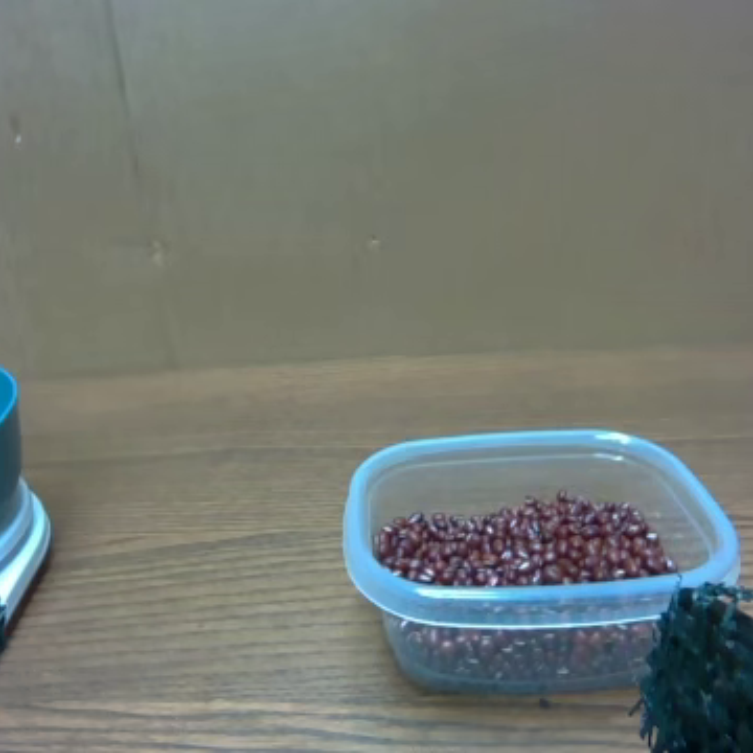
[request] In order to align with the tub seen at <538, 607>, should the arm translate left or right?
[reply] right
[request] How far must you still advance to be level with the tub seen at <538, 607>? In centimetres, please. Round it. Digits only.
[reply] 12
[request] Would the gripper still be short of the beans seen at <517, 538> after advancing 11 cm in the direction it points? Yes or no?
[reply] yes
[request] State whether the beans seen at <517, 538> appears left or right of the gripper.
[reply] right
